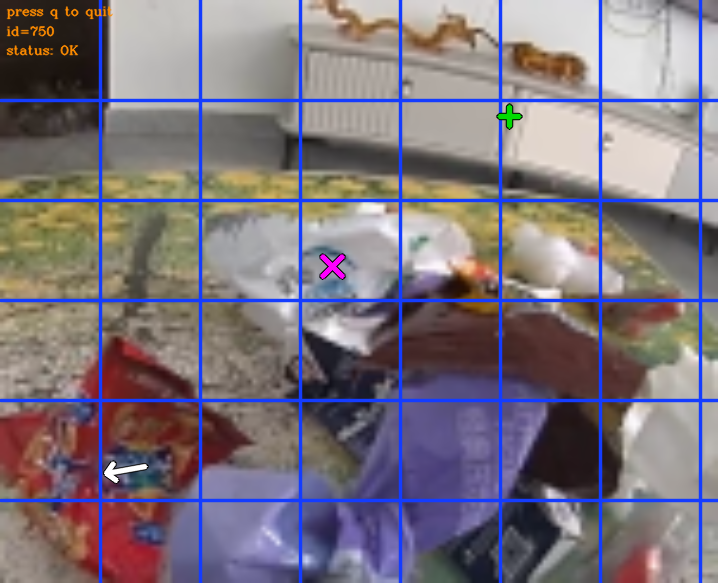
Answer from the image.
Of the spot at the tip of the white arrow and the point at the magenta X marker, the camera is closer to the spot at the tip of the white arrow.
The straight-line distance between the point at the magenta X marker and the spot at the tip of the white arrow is 5 inches.
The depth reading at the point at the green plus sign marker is 67 inches.
